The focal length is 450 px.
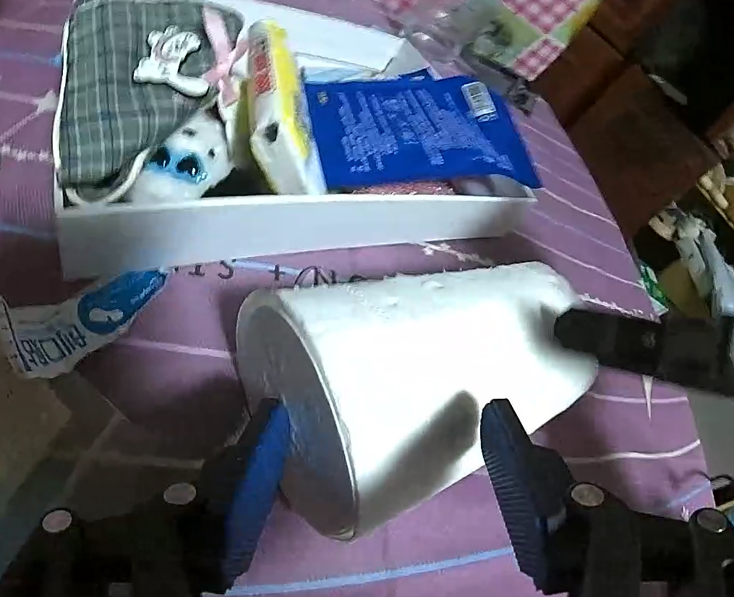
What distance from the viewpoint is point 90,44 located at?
121mm

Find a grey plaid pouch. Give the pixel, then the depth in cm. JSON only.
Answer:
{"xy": [122, 91], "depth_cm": 12.6}

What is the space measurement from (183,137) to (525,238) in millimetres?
262

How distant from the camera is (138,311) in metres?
0.154

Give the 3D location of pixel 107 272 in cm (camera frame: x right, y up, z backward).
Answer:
(-10.1, 1.0, -15.2)

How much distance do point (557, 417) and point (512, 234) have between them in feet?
0.481

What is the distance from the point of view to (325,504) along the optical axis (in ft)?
0.395

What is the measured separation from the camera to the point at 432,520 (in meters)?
0.167

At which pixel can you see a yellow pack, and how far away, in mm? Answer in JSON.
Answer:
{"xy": [278, 106], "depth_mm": 158}

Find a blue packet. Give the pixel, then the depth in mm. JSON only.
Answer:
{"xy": [411, 127], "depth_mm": 236}

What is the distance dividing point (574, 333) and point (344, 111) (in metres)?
0.173

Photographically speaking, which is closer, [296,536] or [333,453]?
[333,453]

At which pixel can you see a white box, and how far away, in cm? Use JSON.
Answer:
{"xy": [296, 232], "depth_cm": 19.2}

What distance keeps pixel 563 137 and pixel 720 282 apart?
0.806 metres

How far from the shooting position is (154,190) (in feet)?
0.497

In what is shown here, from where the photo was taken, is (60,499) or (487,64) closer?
(60,499)

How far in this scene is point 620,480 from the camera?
233 mm

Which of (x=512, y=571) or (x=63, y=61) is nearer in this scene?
(x=63, y=61)

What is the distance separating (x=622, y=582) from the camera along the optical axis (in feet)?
0.166

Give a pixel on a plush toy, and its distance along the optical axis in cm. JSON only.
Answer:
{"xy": [191, 163], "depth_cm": 16.1}

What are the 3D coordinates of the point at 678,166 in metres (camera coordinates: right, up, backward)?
(0.648, 0.276, -0.732)

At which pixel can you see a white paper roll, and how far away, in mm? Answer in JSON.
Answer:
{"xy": [397, 380], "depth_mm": 122}

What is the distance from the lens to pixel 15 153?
15.6 centimetres
